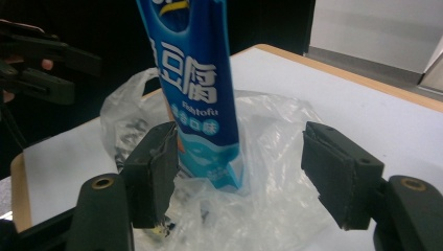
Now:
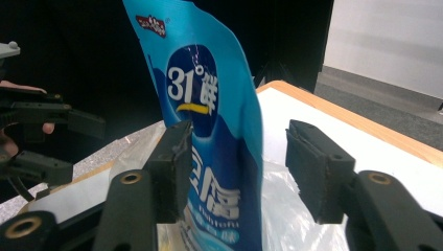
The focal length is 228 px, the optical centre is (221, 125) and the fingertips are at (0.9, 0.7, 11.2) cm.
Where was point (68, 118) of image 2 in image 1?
[65, 55]
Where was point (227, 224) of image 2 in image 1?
[207, 112]
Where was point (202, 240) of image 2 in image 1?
[187, 143]
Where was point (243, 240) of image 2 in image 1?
[223, 129]
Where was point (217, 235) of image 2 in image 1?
[200, 128]
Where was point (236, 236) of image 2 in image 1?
[216, 126]
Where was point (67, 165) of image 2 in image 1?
[69, 83]
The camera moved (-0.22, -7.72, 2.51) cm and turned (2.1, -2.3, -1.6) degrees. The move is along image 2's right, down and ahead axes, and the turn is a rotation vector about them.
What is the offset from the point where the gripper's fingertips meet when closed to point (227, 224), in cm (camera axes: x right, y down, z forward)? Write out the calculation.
Match in image 1: (207, 112)
Lens distortion: small
With the camera's turn undone = (207, 112) rotated by (-2.1, 2.3, 1.6) degrees = (216, 120)
Disparity in y = 120 - 224 = -104 px
Pixels from centre = 120 - 125 = -5 px
Depth = (focal length × move down - pixels from centre × move ahead) / disparity = (228 × (-7.72) - (-5) × 2.51) / (-104) = (-1760.16 - (-12.55)) / (-104) = -1747.61 / (-104) = 16.8 cm
Right of the camera = (x - centre x) × depth / focal length = (227 - 221) × 16.8 / 228 = 0.4 cm
Down from the camera = (y - centre y) × depth / focal length = (224 - 125) × 16.8 / 228 = 7.3 cm
Offset = (right, down, depth) - fingertips = (0.4, 7.3, 16.8) - (0.9, 0.7, 11.2) = (-0.5, 6.6, 5.6) cm
Between the fingers? no
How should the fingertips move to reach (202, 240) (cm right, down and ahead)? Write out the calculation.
Match in image 1: (187, 143)
Lens distortion: small
With the camera's turn undone = (187, 143) rotated by (-2.1, 2.3, 1.6) degrees = (196, 150)
Disparity in y = 150 - 240 = -90 px
Pixels from centre = 150 - 125 = 25 px
Depth = (focal length × move down - pixels from centre × move ahead) / disparity = (228 × (-7.72) - 25 × 2.51) / (-90) = (-1760.16 - 62.75) / (-90) = -1822.91 / (-90) = 20.3 cm
Right of the camera = (x - centre x) × depth / focal length = (202 - 221) × 20.3 / 228 = -1.7 cm
Down from the camera = (y - centre y) × depth / focal length = (240 - 125) × 20.3 / 228 = 10.2 cm
Offset = (right, down, depth) - fingertips = (-1.7, 10.2, 20.3) - (0.9, 0.7, 11.2) = (-2.6, 9.5, 9.1) cm
Between the fingers? no
